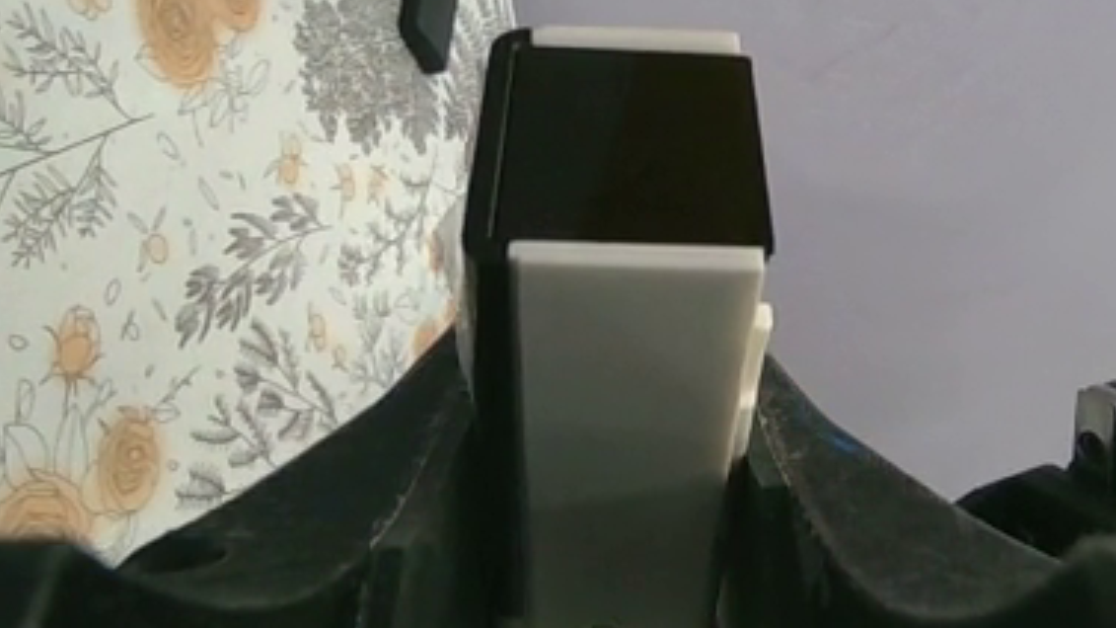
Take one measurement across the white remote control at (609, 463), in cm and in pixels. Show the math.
Physical span ≈ 2.2 cm
Edges: (483, 463), (738, 463)
Span in pixels = 738 − 483 = 255 px
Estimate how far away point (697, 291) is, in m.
0.084
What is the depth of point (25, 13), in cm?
30.8
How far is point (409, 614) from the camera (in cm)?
7.1
